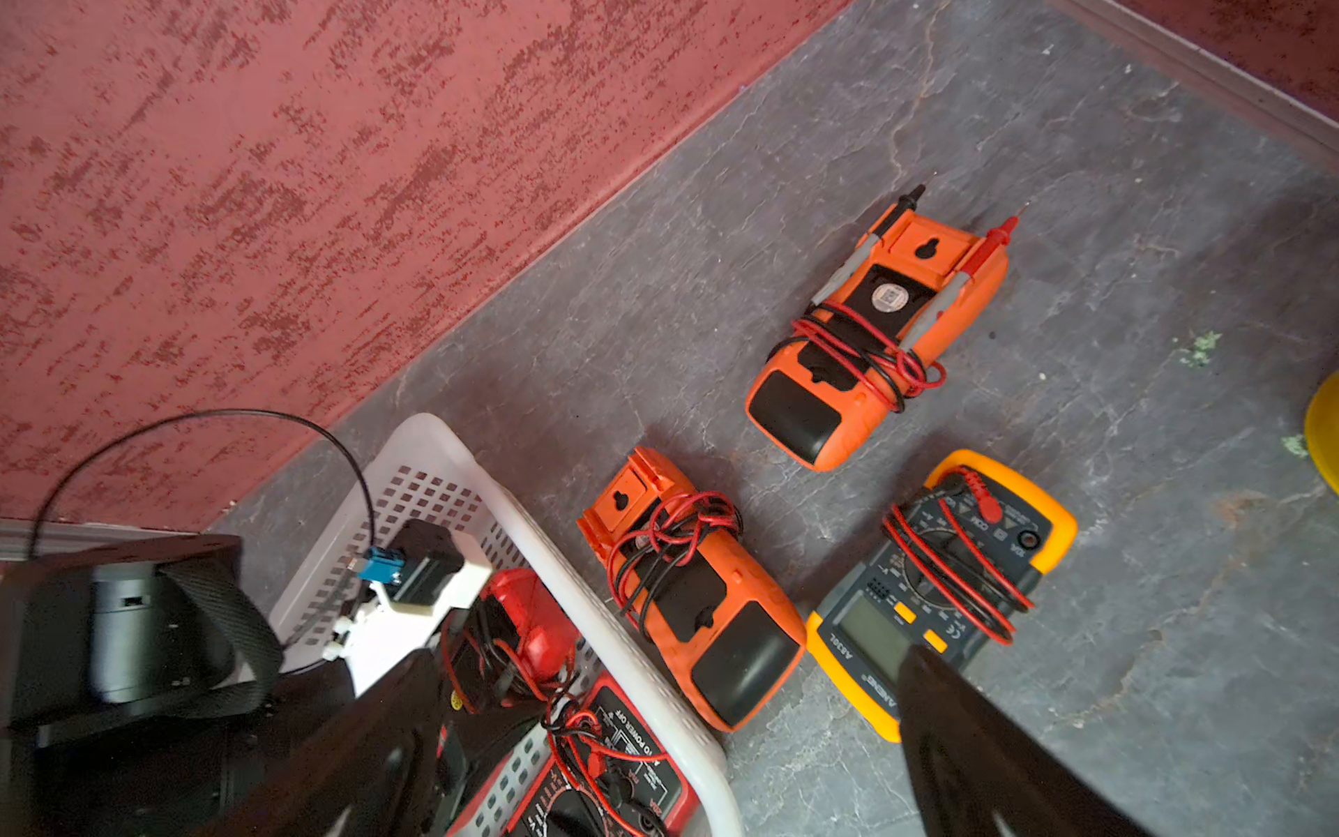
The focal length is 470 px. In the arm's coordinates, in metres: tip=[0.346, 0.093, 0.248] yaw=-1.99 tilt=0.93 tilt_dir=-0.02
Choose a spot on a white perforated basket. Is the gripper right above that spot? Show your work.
White perforated basket: pixel (441, 430)
Spot straight below the gripper: (831, 631)
Offset right in the picture ≈ -0.247 m
Offset up in the picture ≈ 0.123 m
Picture right, in the arm's axes = (cos(yaw), sin(yaw)) = (cos(-1.99), sin(-1.99)) = (-0.407, -0.913)
Picture up, in the arm's axes = (-sin(yaw), cos(yaw)) = (0.913, -0.407)
Move = offset right × picture right + offset up × picture up = -0.247 × (-0.407, -0.913) + 0.123 × (0.913, -0.407) = (0.213, 0.175) m
New position = tip + move = (0.346, 0.093) + (0.213, 0.175) = (0.559, 0.268) m
Length of the move = √(0.213² + 0.175²) = 0.276 m
Lined up (within 0.02 m)? 0.276 ≥ 0.02, so no
